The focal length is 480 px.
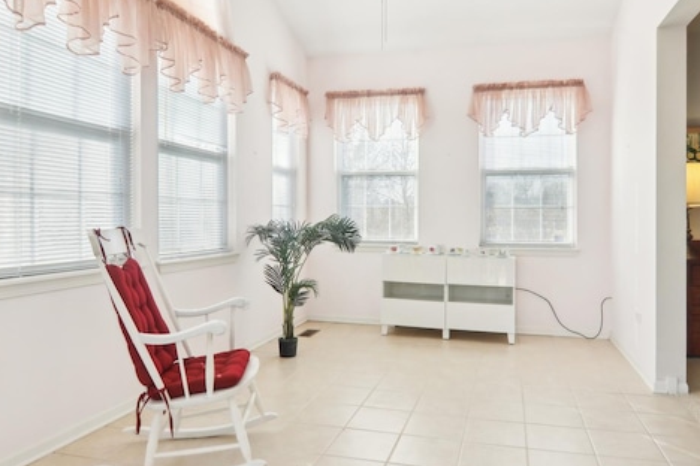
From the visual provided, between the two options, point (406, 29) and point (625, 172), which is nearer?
point (625, 172)

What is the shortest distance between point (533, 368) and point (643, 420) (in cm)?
100

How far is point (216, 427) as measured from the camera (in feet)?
8.25

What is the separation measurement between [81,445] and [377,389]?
163 centimetres

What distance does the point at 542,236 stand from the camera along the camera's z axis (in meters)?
4.50

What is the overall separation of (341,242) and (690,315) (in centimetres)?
290

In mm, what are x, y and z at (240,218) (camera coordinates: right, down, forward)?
(-864, -114, 3933)

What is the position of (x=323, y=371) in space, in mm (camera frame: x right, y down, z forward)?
(-180, 1001, 3533)

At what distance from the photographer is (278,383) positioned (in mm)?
3293

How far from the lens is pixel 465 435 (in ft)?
8.03

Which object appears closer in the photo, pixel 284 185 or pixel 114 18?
pixel 114 18

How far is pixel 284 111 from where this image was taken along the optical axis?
14.6 ft

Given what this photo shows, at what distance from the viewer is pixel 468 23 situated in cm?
434

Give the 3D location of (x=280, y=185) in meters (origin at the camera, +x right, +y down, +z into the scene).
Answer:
(-0.65, -0.45, 4.69)

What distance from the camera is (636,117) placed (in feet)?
10.9

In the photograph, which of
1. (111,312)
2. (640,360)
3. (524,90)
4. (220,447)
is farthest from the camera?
(524,90)

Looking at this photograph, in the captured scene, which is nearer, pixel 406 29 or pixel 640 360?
pixel 640 360

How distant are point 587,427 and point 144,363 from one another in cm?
221

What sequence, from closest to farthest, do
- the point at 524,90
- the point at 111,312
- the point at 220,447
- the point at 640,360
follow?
the point at 220,447 < the point at 111,312 < the point at 640,360 < the point at 524,90

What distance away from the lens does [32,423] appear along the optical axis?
7.62ft

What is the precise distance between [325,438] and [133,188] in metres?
1.80

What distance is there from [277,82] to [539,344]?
10.8 ft

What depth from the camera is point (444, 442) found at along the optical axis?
2.37m
